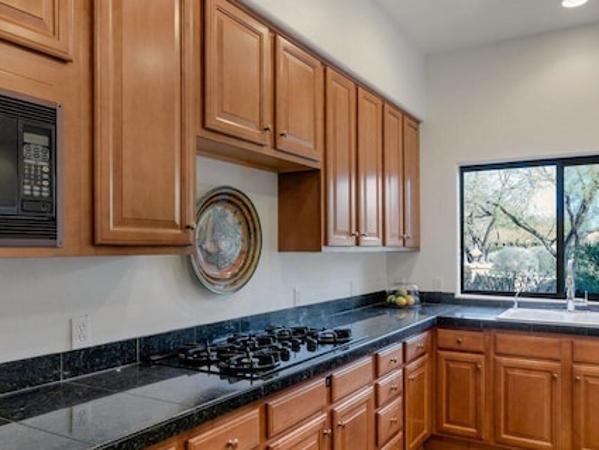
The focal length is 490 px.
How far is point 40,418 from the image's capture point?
4.66ft

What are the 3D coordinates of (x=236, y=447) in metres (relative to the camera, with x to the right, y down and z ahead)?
(-0.21, 0.76, 1.65)

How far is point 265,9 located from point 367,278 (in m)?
2.21

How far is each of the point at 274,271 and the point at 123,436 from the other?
5.43 feet

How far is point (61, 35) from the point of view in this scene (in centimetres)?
153

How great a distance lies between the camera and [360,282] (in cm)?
374

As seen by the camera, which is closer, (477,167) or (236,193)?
(236,193)

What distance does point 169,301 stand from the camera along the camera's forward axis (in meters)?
2.25

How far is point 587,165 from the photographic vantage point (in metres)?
3.52

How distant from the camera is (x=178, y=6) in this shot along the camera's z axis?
1.91 meters

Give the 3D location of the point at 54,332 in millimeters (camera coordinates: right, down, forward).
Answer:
(-870, 385, 1814)

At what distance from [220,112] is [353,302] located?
2.00 meters

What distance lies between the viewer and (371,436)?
2.50m

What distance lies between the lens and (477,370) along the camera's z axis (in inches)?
125

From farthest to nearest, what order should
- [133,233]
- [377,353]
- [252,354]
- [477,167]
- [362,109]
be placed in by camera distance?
[477,167] → [362,109] → [377,353] → [252,354] → [133,233]

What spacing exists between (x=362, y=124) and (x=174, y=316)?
1723mm

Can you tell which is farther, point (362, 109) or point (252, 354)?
point (362, 109)

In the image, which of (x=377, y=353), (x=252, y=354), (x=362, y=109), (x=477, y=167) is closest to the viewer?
(x=252, y=354)

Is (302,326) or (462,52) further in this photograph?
(462,52)

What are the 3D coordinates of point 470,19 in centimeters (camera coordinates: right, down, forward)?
(122, -147, 344)

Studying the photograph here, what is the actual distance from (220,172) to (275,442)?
1339 mm

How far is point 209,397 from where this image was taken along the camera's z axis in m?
1.58

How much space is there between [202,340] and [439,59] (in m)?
3.05
